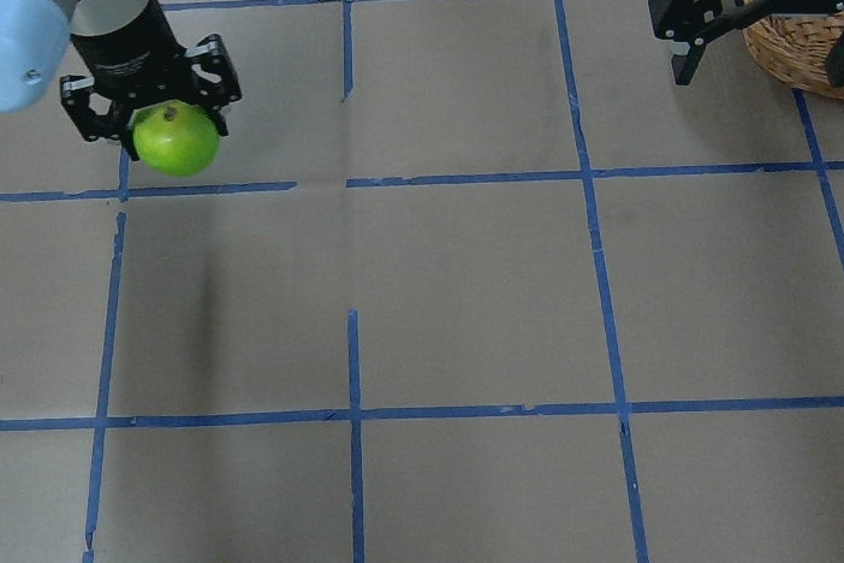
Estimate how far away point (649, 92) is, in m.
0.908
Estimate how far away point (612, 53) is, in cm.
93.5
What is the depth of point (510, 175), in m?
0.876
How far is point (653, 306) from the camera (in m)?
0.811
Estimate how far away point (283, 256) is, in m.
0.855
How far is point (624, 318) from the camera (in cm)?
80.8
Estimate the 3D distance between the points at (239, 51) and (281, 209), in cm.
20.7
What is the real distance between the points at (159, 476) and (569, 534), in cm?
37.0
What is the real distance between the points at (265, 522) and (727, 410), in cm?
43.3
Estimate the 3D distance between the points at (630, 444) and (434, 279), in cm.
23.3
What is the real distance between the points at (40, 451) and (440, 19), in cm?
61.8
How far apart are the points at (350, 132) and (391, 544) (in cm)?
41.3
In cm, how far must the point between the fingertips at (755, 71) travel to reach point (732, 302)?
36.0
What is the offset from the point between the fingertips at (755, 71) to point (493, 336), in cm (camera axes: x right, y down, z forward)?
-10.8, 21.2, 28.6
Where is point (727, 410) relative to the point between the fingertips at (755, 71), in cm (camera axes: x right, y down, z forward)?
9.9, 27.3, 24.6
